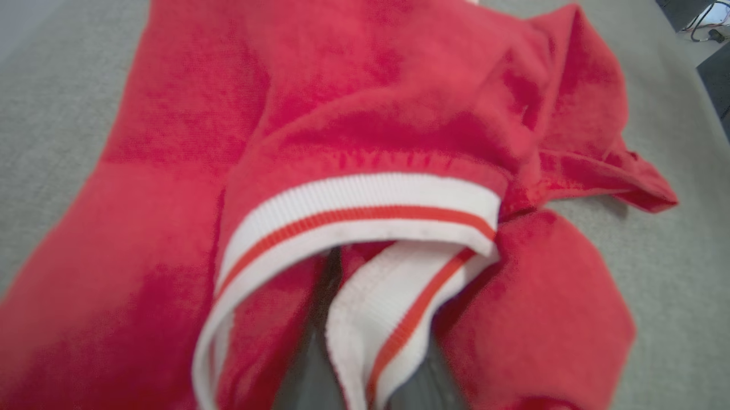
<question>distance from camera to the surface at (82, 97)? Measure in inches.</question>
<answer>About 4.9 inches.</answer>
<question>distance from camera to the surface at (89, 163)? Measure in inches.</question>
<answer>About 4.4 inches.</answer>
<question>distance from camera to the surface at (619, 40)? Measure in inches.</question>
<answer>About 6.5 inches.</answer>
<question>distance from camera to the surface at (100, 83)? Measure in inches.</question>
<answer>About 5.0 inches.</answer>
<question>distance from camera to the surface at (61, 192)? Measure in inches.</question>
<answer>About 4.2 inches.</answer>
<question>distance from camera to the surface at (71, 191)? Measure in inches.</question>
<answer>About 4.2 inches.</answer>
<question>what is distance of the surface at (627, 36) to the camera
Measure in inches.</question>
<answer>About 6.5 inches.</answer>
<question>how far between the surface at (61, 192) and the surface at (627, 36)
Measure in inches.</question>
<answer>About 12.1 inches.</answer>
